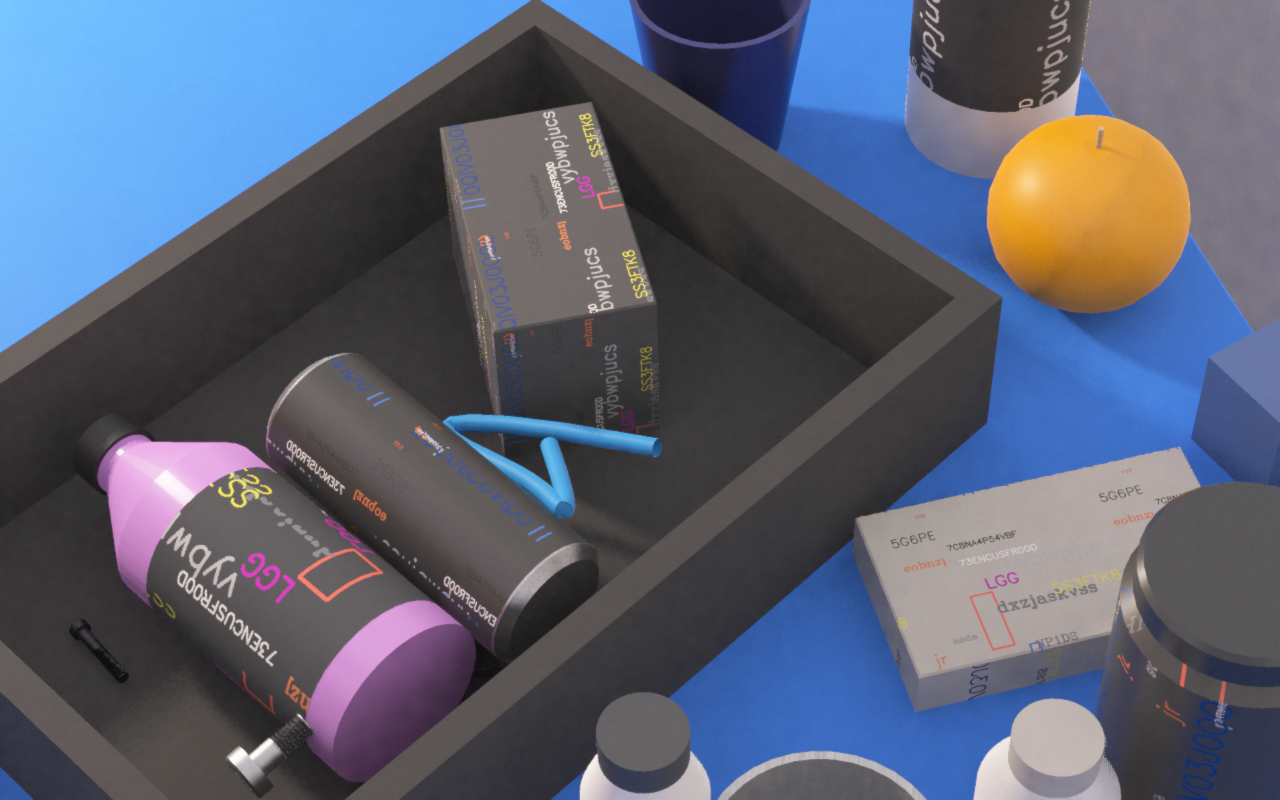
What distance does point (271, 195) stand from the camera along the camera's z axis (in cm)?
104.8

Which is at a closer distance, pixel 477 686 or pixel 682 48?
pixel 477 686

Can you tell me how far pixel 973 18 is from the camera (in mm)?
1087

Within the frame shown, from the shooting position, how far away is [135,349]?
1032 millimetres

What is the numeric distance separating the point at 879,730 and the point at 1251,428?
0.192 metres

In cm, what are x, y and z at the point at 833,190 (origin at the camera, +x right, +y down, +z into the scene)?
(7.8, -8.4, 104.3)

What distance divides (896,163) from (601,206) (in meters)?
0.184

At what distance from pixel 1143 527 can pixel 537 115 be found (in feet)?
0.977

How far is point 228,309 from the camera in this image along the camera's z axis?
41.81 inches

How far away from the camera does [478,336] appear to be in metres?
1.067

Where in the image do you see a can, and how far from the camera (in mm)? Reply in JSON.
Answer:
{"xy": [430, 504], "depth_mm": 935}

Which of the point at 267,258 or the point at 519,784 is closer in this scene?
the point at 519,784

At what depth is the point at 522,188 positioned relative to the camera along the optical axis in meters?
1.041

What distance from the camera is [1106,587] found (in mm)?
974

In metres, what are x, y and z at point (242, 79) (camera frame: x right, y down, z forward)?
(-0.185, -0.149, 1.206)

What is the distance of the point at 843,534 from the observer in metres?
1.012

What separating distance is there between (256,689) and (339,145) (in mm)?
249

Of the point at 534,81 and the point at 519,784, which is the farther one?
the point at 534,81
